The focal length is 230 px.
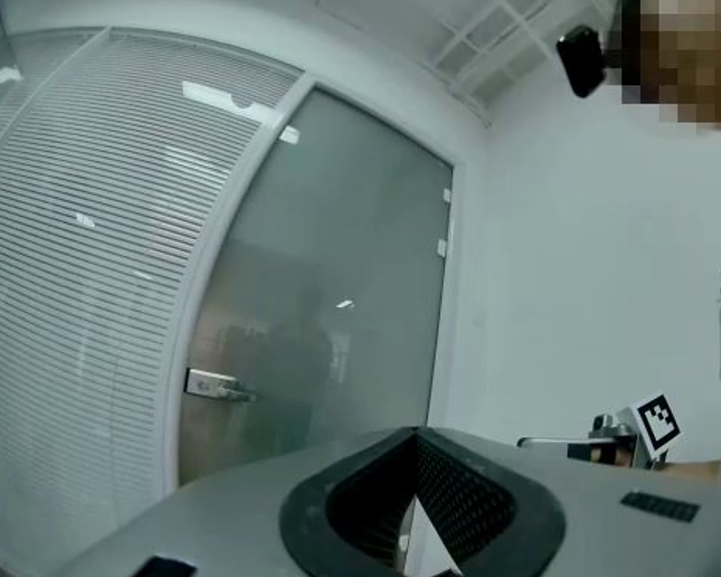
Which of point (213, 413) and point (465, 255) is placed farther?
point (465, 255)

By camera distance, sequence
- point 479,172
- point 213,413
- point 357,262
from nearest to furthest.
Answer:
point 213,413, point 357,262, point 479,172

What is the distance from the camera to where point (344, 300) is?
744 mm

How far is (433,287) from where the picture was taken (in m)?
0.87

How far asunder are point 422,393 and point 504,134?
1.57m

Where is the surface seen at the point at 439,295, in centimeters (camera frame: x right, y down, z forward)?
(30.5, 2.4, 87.4)

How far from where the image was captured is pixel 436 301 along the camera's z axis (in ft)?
2.82

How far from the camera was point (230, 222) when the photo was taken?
2.066 ft

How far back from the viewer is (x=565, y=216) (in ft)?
2.41

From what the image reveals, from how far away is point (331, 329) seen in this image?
0.71 metres

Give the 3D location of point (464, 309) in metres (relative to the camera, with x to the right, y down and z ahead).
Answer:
(0.414, 0.079, 0.872)

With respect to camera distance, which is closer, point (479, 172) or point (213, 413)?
point (213, 413)

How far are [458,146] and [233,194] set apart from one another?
1110 millimetres

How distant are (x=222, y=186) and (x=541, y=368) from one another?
47.01 inches

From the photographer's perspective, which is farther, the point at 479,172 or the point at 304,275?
the point at 479,172

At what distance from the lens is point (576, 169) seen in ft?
2.38

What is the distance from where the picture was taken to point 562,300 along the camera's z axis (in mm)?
664

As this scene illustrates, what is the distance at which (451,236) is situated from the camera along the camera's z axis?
95.4cm

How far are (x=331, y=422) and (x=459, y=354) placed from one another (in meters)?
0.53

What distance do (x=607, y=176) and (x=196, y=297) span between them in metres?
1.47

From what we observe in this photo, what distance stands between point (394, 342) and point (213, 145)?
0.86 meters

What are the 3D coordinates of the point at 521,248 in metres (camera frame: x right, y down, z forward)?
(0.700, -0.194, 0.881)

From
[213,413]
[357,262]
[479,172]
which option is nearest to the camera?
[213,413]
